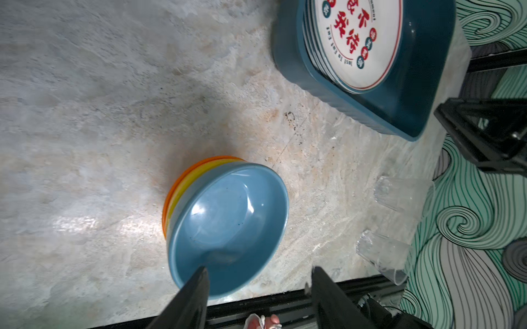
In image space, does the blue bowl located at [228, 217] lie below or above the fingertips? Above.
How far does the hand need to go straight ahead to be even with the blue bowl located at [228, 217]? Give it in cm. Approx. 9.4 cm.
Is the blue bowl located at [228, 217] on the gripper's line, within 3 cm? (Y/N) N
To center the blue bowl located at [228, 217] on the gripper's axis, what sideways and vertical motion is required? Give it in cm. 3.1 cm to the left and 4.3 cm down.
